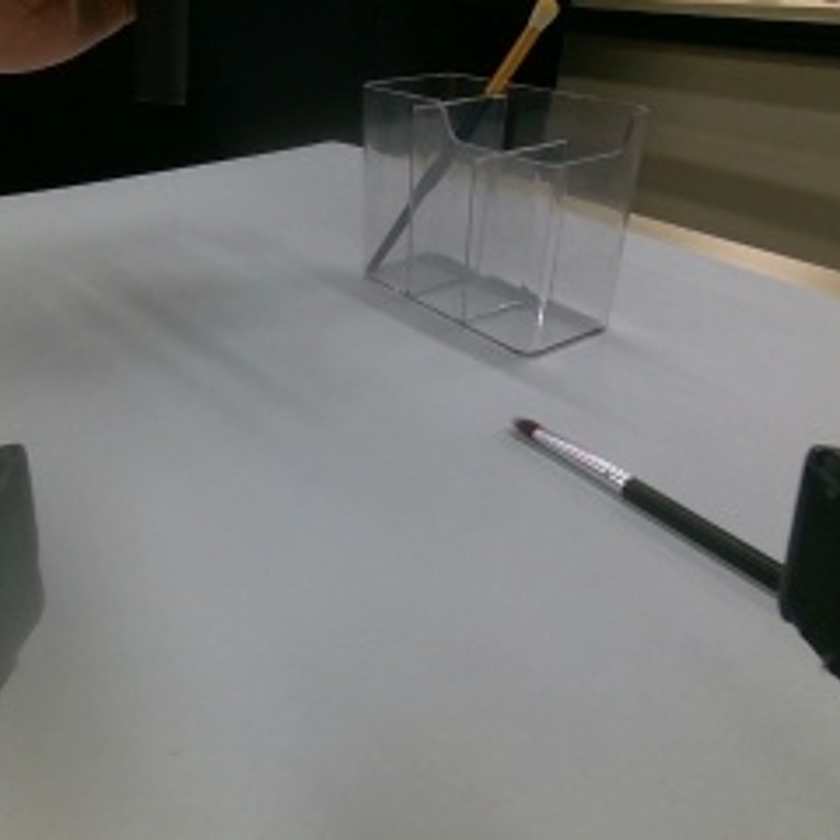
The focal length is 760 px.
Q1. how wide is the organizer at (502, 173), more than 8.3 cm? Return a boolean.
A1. true

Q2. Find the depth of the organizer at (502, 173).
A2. 313 mm

